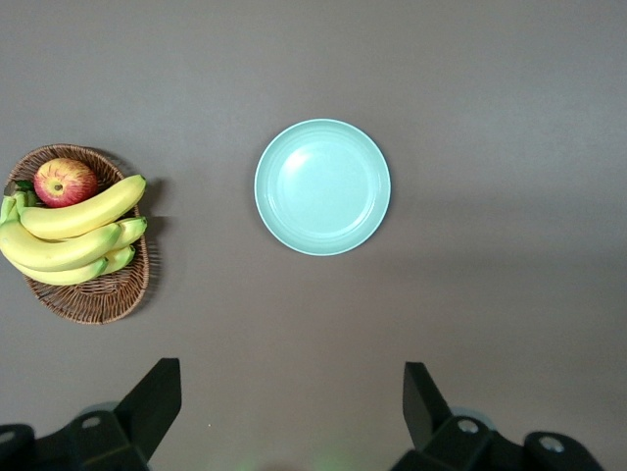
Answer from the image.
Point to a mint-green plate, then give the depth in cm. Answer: [322, 187], 57.6 cm
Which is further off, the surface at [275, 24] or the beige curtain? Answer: I can't find the beige curtain in this picture.
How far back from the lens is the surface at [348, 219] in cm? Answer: 58.3 cm.
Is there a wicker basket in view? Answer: Yes.
